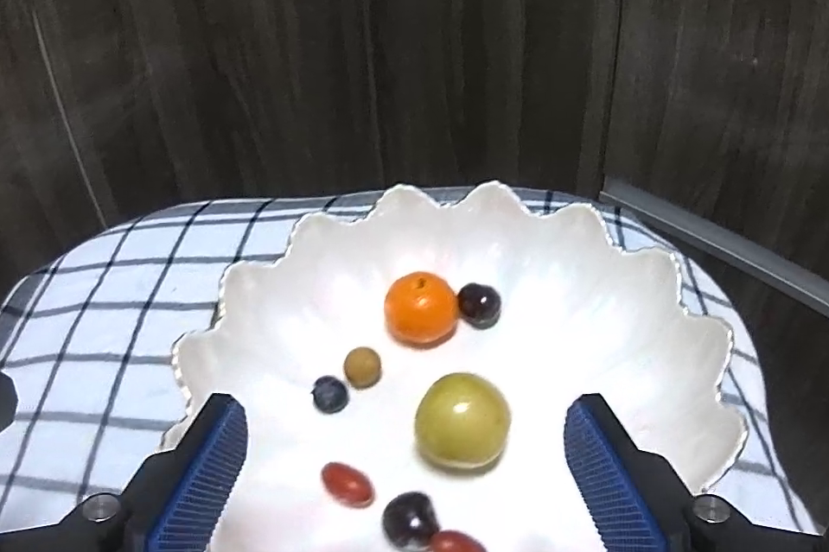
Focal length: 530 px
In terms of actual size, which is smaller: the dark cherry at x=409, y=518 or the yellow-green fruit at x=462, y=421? dark cherry
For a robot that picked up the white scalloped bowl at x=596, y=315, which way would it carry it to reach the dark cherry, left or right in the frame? left
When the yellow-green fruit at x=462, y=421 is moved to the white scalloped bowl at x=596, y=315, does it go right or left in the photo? right
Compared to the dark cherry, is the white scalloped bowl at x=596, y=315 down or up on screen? up
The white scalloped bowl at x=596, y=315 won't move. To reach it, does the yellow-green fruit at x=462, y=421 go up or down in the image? up
